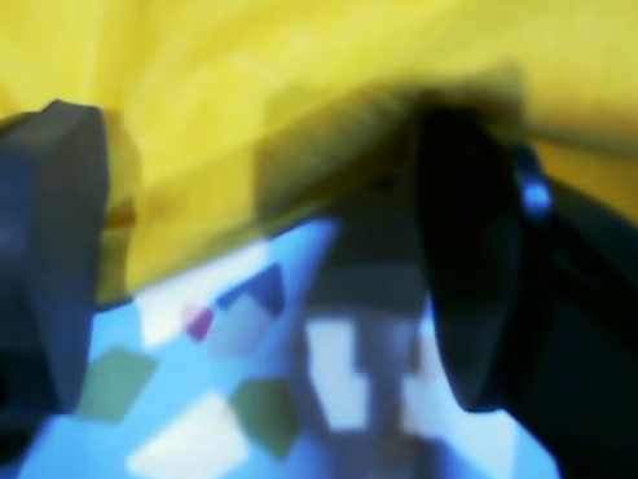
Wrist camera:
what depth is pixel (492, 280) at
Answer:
Approx. 91 millimetres.
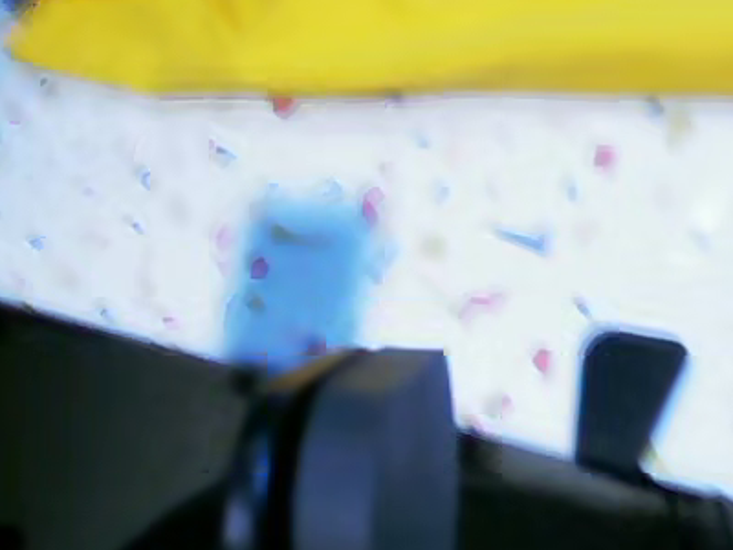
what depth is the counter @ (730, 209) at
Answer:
Approx. 278 millimetres.
